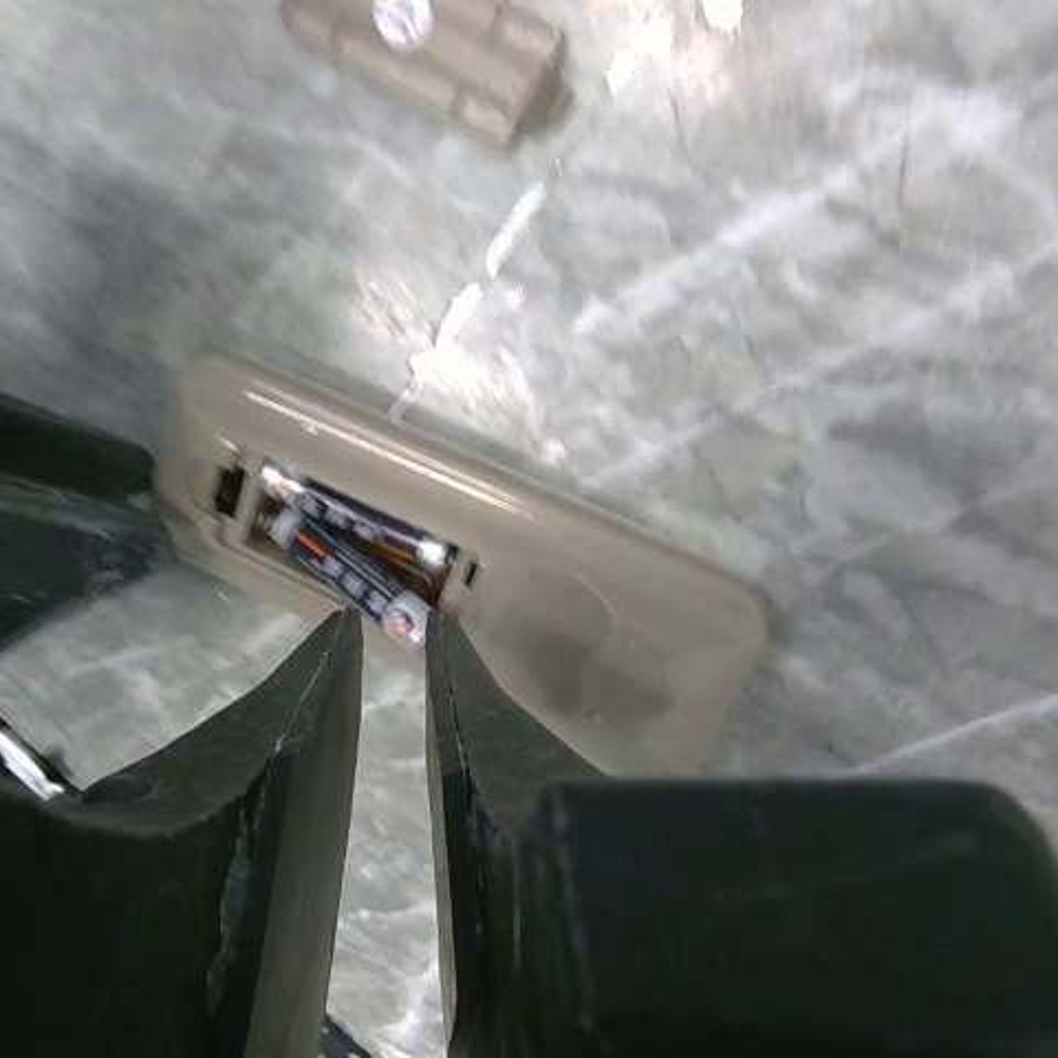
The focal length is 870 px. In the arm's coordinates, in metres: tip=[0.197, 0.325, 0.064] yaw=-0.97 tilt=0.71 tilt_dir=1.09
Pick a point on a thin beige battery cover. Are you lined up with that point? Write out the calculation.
Thin beige battery cover: at (477, 65)
Where the gripper would land, going straight down: (448, 583)
Gap right in the picture: about -0.002 m
Gap up in the picture: about 0.098 m
Picture right, in the arm's axes = (cos(yaw), sin(yaw)) = (cos(-0.97), sin(-0.97)) = (0.565, -0.825)
Picture up, in the arm's axes = (-sin(yaw), cos(yaw)) = (0.825, 0.565)
Move = gap right * picture right + gap up * picture up = -0.002 * (0.565, -0.825) + 0.098 * (0.825, 0.565) = (0.080, 0.057) m
Target = tip + move = (0.197, 0.325) + (0.080, 0.057) = (0.277, 0.382) m
Length of the move = sqrt(0.080^2 + 0.057^2) = 0.098 m
Lined up (within 0.02 m)? 0.098 >= 0.02, so no
